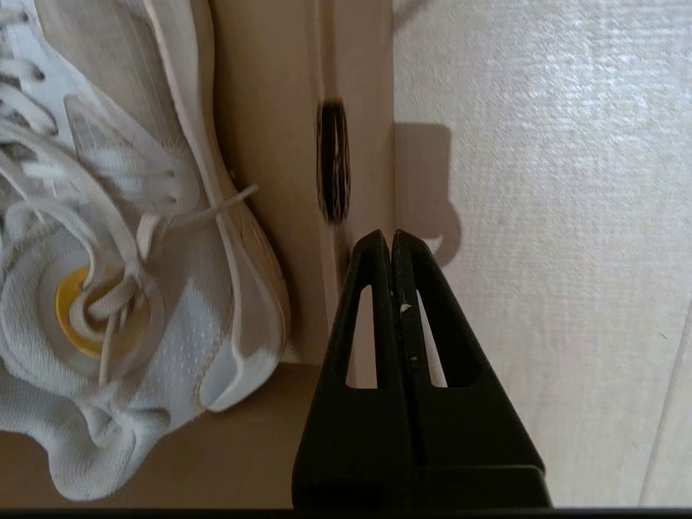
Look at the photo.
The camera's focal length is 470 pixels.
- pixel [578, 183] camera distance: 22.0 centimetres
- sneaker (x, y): [161, 303]
